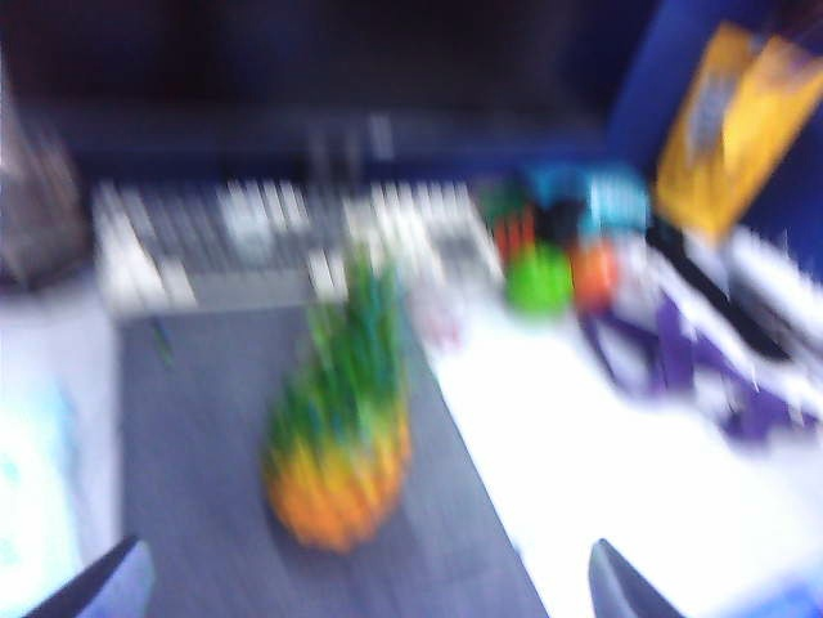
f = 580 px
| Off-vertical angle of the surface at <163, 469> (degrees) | 88 |
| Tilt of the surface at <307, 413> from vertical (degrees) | 32 |
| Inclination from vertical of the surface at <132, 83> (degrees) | 0 |
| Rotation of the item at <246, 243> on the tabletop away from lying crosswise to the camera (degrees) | 22 |
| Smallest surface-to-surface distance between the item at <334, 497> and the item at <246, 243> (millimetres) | 193 |
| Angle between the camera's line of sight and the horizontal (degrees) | 40 |
